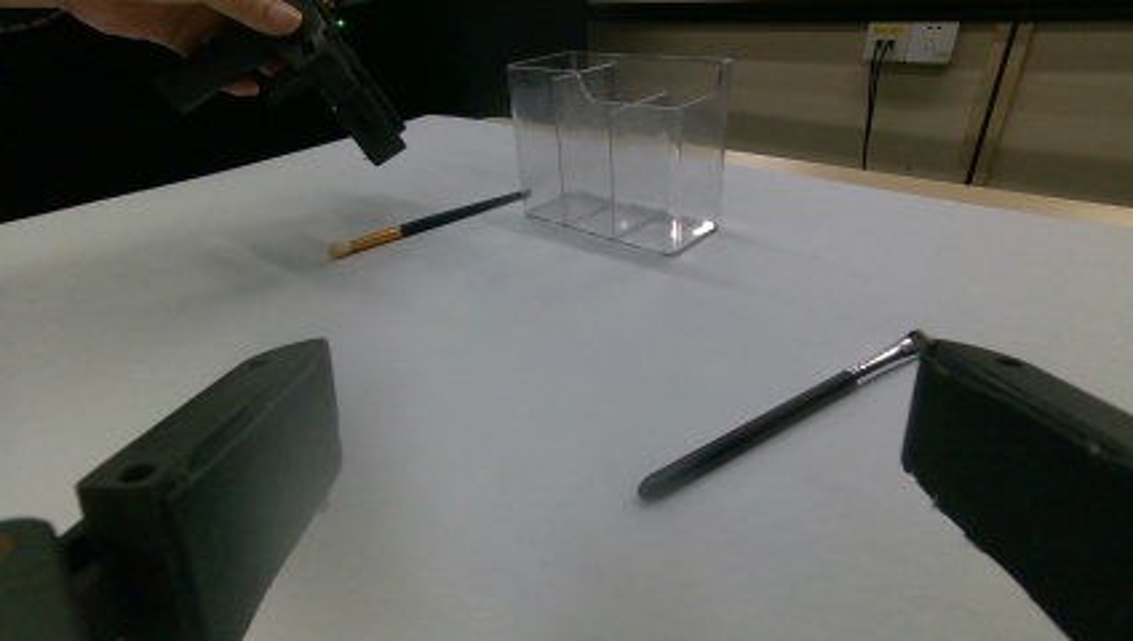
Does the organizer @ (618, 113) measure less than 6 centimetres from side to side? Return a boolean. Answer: False
